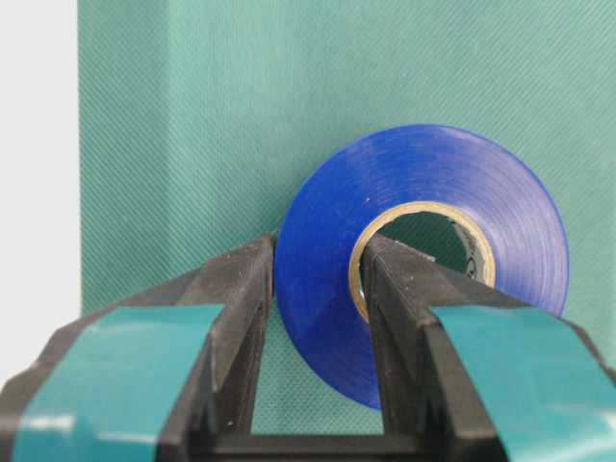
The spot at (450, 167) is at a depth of 5.8 in.
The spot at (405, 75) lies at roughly 7.2 in from the camera.
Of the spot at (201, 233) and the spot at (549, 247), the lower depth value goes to the spot at (549, 247).
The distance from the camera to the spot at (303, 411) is 7.3 in.
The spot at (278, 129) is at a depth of 7.3 in.
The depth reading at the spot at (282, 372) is 7.3 in.
